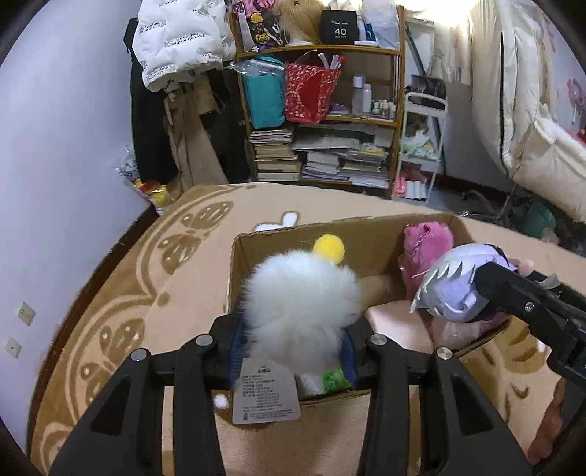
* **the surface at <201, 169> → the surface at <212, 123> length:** 23.3 cm.
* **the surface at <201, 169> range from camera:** 101.1 cm.
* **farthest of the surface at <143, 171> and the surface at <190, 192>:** The surface at <143, 171>.
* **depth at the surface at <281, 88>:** 75.8 cm.
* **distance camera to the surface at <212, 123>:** 94.8 cm.
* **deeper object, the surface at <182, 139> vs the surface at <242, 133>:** The surface at <242, 133>.
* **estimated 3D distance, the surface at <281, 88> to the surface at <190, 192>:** 57.9 cm.
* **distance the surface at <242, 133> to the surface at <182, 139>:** 30.0 cm.
